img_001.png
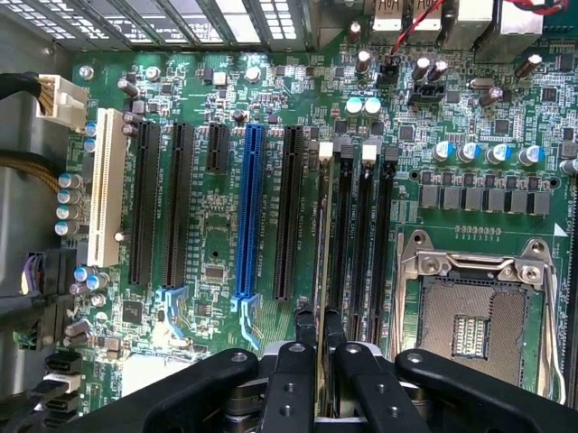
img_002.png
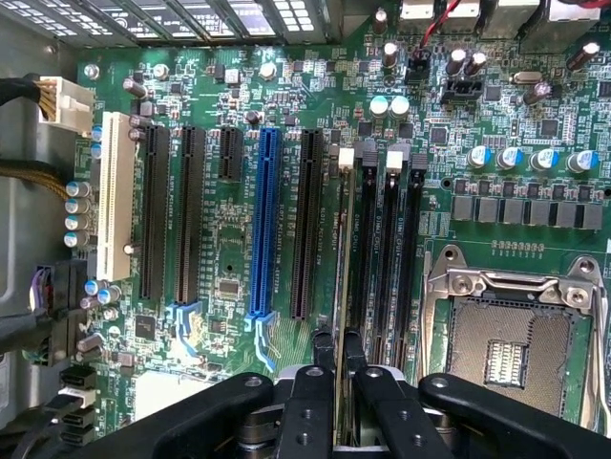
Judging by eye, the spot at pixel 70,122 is 19.0 centimeters from the camera.
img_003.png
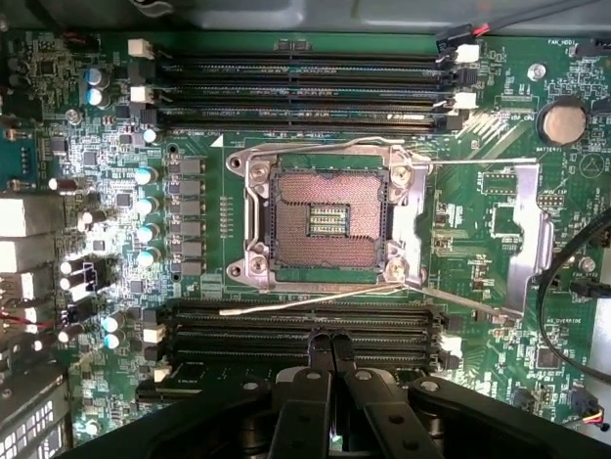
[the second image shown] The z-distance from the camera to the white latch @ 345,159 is 16.1 centimeters.
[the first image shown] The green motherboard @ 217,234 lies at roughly 19.6 centimeters from the camera.
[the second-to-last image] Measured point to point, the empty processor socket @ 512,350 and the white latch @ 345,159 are 11.3 centimeters apart.
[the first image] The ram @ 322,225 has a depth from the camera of 18.4 centimeters.
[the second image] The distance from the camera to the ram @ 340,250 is 18.0 centimeters.
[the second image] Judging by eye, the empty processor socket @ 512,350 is 16.7 centimeters from the camera.
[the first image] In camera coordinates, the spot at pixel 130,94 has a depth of 19.9 centimeters.
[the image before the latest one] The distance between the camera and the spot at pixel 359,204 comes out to 17.7 centimeters.
